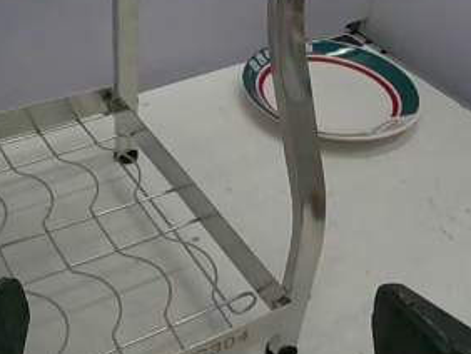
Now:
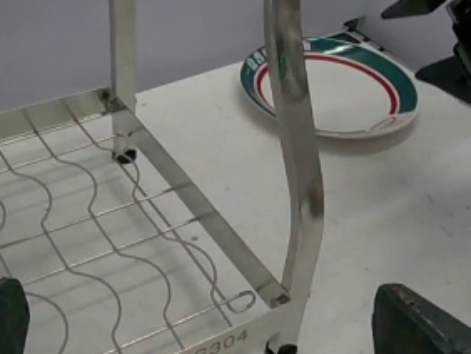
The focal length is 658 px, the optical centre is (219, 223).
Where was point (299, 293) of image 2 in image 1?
[300, 294]
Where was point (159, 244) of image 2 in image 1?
[160, 244]
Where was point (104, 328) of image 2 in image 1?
[105, 327]
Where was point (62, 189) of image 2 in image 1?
[64, 188]
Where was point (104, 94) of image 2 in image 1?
[106, 94]
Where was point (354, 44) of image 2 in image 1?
[357, 46]
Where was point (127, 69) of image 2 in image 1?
[130, 69]
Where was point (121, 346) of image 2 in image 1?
[121, 346]
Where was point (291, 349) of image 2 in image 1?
[291, 351]
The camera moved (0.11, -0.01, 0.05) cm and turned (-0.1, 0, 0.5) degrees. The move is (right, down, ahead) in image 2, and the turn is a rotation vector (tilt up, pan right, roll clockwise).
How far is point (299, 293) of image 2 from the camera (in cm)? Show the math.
Match in image 1: (300, 294)
Lens distortion: small
Corrected for the turn = (300, 294) rotated by (0.1, 0, -0.5) degrees = (301, 292)
Parallax in x = 301 − 299 = 2 px, too small to triangulate
Depth by eye ≈ 43.6 cm
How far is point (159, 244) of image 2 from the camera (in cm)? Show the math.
Match in image 1: (160, 244)
Lens distortion: small
Corrected for the turn = (160, 244) rotated by (0.1, 0, -0.5) degrees = (160, 243)
Parallax in x = 160 − 159 = 1 px, too small to triangulate
Depth by eye ≈ 56.0 cm
